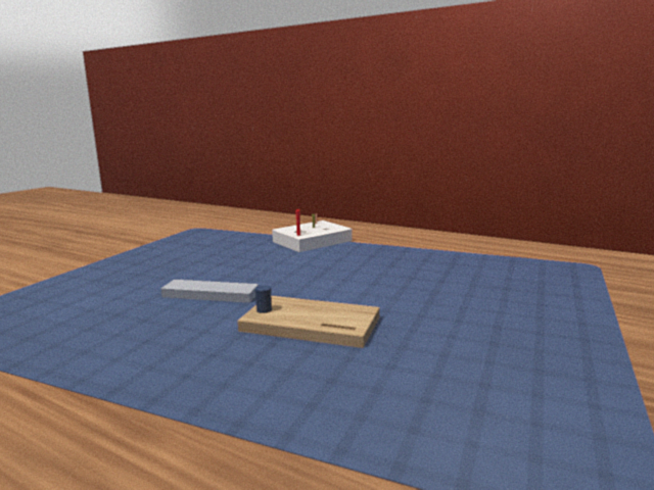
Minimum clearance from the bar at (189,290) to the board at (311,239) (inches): 5.7 inches
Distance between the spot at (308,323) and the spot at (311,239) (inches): 9.7 inches
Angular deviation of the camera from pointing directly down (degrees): 75°
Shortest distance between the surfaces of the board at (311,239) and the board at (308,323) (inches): 6.8 inches
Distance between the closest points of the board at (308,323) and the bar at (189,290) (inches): 0.7 inches
